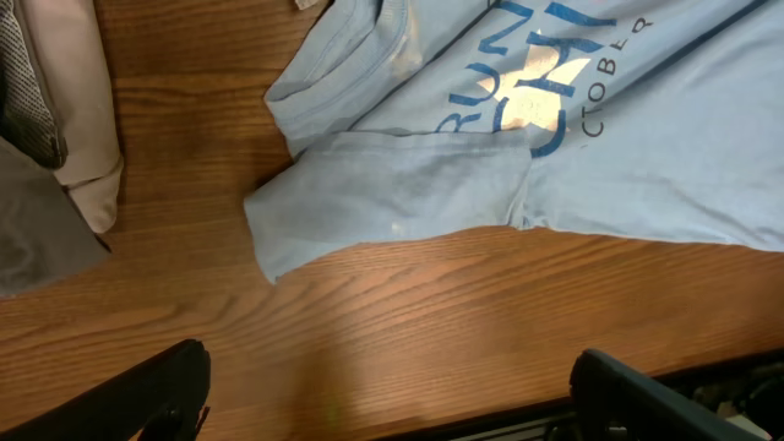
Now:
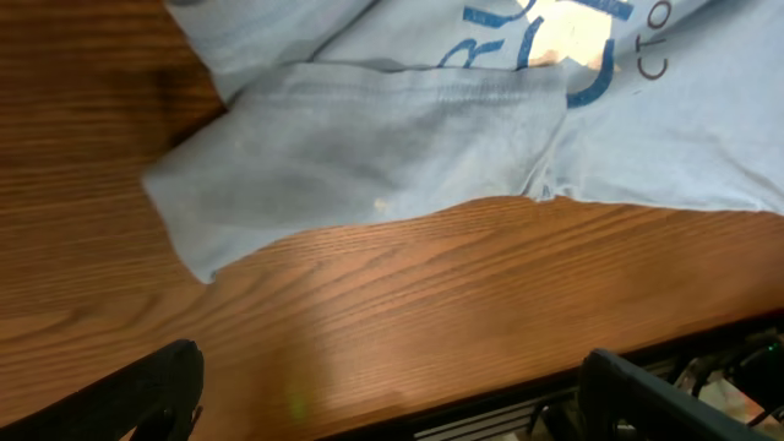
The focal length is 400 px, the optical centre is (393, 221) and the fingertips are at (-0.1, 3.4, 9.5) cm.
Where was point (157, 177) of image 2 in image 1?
[252, 201]
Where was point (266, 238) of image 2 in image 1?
[315, 252]
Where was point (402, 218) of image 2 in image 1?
[413, 239]
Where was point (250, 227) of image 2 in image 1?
[306, 239]
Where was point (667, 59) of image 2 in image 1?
[602, 122]
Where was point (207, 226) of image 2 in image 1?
[279, 238]
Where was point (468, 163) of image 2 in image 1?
[461, 199]
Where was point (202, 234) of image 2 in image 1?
[275, 244]
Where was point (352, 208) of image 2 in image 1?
[376, 229]
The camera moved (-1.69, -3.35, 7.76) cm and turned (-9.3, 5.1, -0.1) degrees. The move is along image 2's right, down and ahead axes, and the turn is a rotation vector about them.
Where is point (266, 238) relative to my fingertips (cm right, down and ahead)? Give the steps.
Match in image 1: (315, 252)
Lens distortion: small
Without the rotation = (315, 252) rotated by (9.3, -5.1, 0.1) degrees = (277, 187)
Disparity in y = 187 - 238 = -51 px
Pixels from centre = 187 - 221 = -34 px
Depth = (focal length · move down - pixels from centre · move ahead) / disparity = (400 · (-3.35) - (-34) · 7.76) / (-51) = (-1340 - (-263.84)) / (-51) = -1076.16 / (-51) = 21.1 cm
Right of the camera = (x - centre x) · depth / focal length = (266 - 393) · 21.1 / 400 = -6.7 cm
Down from the camera = (y - centre y) · depth / focal length = (238 - 221) · 21.1 / 400 = 0.9 cm
Offset = (right, down, depth) - fingertips = (-6.7, 0.9, 21.1) - (-0.1, 3.4, 9.5) = (-6.6, -2.5, 11.6) cm
Is that point where the fingertips would close? no
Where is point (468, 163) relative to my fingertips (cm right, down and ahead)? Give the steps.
Match in image 1: (461, 199)
Lens distortion: small
Without the rotation = (461, 199) rotated by (9.3, -5.1, 0.1) degrees = (426, 133)
Disparity in x = 426 - 468 = -42 px
Pixels from centre = 426 - 393 = 33 px
Depth = (focal length · move right - pixels from centre · move ahead) / disparity = (400 · (-1.69) - 33 · 7.76) / (-42) = (-676 - 256.08) / (-42) = -932.08 / (-42) = 22.2 cm
Right of the camera = (x - centre x) · depth / focal length = (468 - 393) · 22.2 / 400 = 4.2 cm
Down from the camera = (y - centre y) · depth / focal length = (163 - 221) · 22.2 / 400 = -3.2 cm
Offset = (right, down, depth) - fingertips = (4.2, -3.2, 22.2) - (-0.1, 3.4, 9.5) = (4.3, -6.6, 12.7) cm
Is that point where the fingertips would close? no
